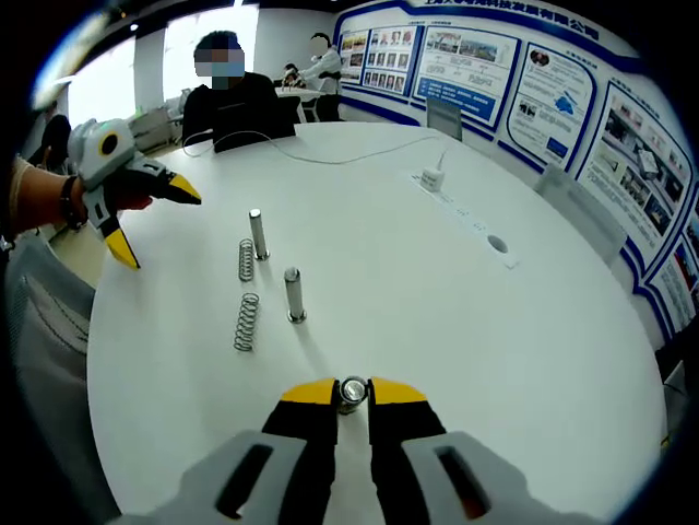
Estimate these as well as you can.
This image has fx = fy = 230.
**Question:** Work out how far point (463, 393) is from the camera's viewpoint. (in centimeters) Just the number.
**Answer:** 16.5

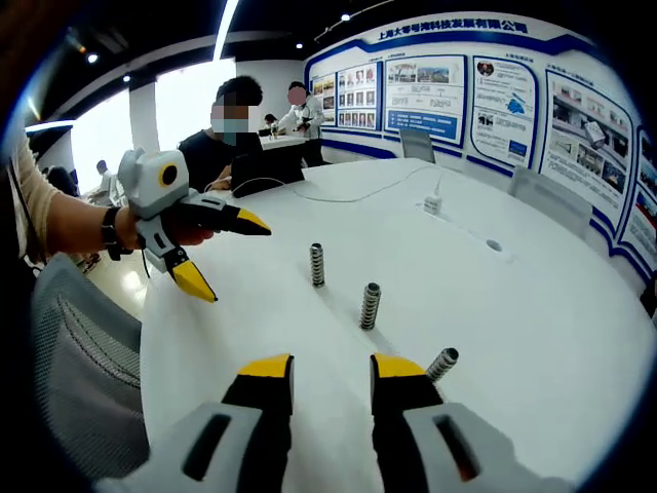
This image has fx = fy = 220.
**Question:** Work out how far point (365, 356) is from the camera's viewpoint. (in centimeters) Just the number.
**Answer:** 18.9

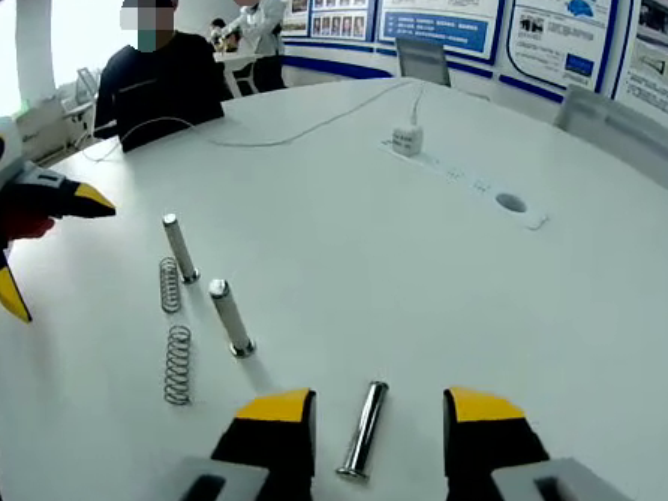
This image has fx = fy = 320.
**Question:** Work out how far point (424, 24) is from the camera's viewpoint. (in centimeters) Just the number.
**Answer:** 194.1

